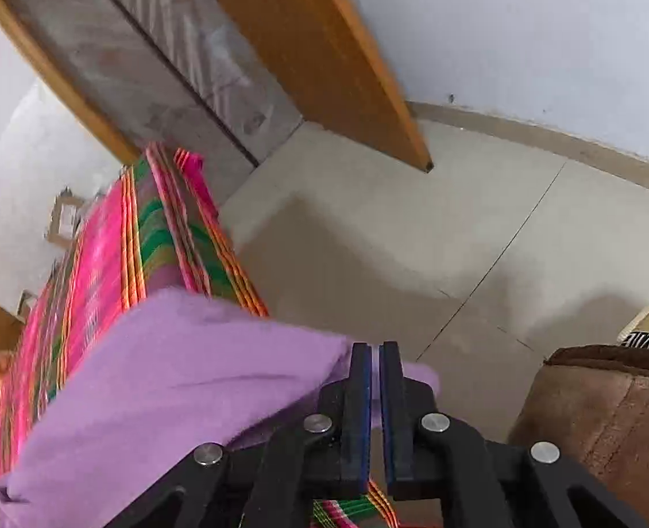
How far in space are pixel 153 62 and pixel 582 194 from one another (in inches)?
73.74

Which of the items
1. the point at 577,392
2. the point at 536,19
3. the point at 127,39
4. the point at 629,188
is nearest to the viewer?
the point at 577,392

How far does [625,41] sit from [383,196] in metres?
0.93

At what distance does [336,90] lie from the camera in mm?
1227

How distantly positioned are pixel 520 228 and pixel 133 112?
5.653 feet

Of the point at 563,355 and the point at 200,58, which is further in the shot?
the point at 200,58

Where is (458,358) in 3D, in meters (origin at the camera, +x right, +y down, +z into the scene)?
(0.315, 0.229, 0.779)

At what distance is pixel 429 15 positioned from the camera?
85.8cm

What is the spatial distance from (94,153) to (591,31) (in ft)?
5.69

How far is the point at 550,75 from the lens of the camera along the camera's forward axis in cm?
69.5

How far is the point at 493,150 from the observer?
41.33 inches

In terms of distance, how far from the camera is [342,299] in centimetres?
107.9

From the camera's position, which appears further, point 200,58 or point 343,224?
point 200,58

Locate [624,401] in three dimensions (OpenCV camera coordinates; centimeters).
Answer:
(25.2, 12.2, 20.4)

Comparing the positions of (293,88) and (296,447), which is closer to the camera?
(296,447)

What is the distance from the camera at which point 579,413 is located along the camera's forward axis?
25.6 cm

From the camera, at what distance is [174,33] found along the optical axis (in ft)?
4.49

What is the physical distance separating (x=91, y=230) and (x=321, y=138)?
139.9 centimetres

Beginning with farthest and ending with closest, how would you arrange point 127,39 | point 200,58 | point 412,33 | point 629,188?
point 200,58, point 127,39, point 412,33, point 629,188

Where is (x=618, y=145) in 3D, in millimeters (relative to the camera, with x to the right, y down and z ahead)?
(780, -325, 665)

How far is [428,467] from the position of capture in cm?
6.4

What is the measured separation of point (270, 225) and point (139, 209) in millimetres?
1173

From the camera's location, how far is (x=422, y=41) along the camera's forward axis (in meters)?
0.99
